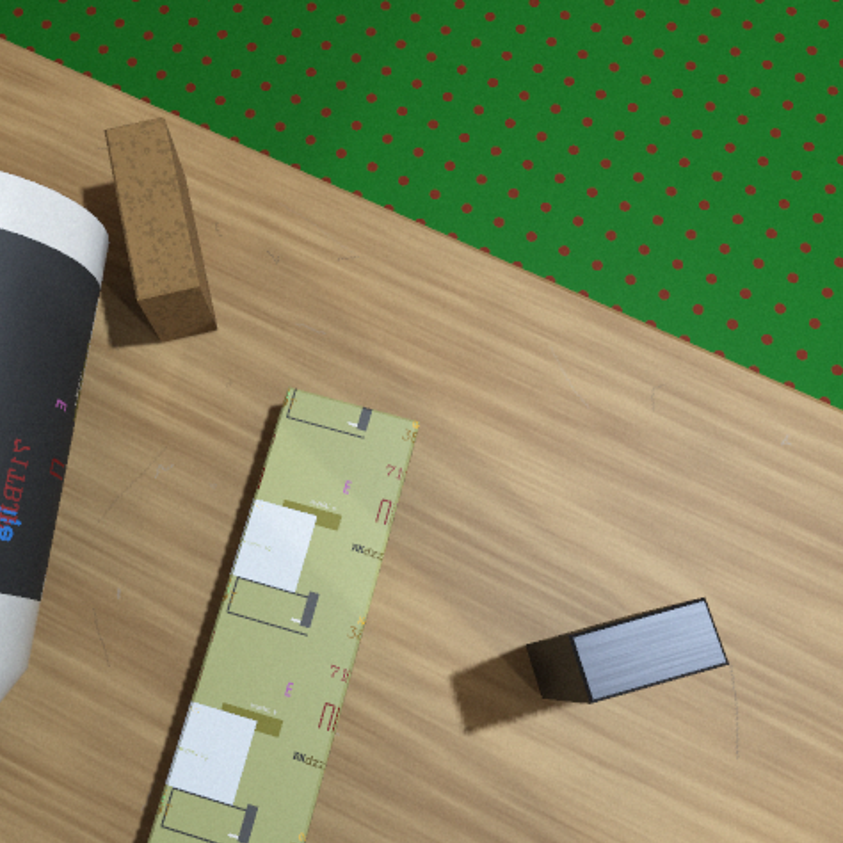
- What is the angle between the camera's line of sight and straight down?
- around 15°
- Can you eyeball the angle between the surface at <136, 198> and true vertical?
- around 90°
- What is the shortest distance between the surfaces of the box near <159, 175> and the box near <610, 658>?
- around 13.1 centimetres
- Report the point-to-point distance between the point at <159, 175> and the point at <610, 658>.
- around 17.6 centimetres
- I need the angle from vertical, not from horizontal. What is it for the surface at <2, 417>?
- around 44°
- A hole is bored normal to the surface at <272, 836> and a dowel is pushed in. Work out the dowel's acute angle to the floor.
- around 90°
